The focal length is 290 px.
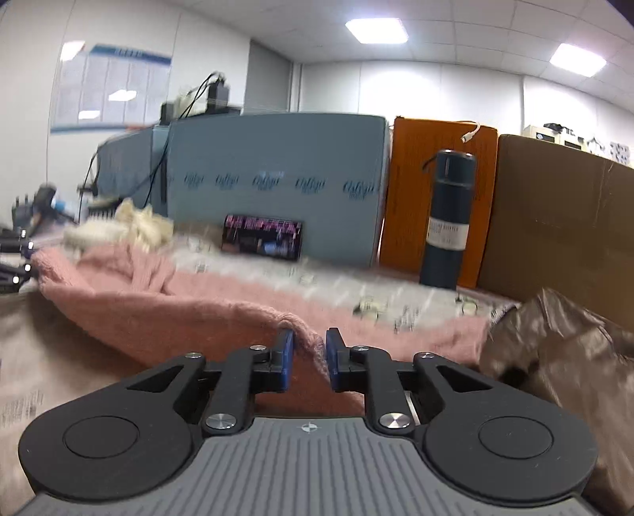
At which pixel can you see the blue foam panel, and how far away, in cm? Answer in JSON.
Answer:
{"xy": [277, 179], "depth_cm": 53.7}

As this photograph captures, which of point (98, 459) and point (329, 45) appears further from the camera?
point (329, 45)

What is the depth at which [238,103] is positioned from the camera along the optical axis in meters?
3.052

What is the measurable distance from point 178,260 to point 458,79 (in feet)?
12.904

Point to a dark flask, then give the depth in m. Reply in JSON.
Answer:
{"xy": [448, 218], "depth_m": 0.400}

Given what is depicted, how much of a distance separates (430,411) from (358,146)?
0.483m

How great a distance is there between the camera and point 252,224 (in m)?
0.561

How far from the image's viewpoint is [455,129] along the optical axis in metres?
0.408

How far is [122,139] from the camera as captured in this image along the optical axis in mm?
733

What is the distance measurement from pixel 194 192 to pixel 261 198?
16.4cm

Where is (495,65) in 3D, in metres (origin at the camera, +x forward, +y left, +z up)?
(2.427, -2.278, 2.402)

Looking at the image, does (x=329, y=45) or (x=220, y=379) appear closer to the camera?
(x=220, y=379)

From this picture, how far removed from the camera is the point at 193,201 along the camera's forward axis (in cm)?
60.7

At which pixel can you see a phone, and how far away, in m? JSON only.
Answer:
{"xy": [261, 236], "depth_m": 0.554}

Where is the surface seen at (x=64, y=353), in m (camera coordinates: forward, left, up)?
(0.190, 0.215, -0.079)

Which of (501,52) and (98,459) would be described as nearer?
(98,459)

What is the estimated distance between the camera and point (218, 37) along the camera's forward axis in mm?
2474

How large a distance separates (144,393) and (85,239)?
58.1 cm

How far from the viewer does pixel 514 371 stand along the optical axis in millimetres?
167

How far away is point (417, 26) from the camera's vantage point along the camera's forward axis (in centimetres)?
214.4

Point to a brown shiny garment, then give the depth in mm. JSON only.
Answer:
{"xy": [554, 349], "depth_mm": 172}
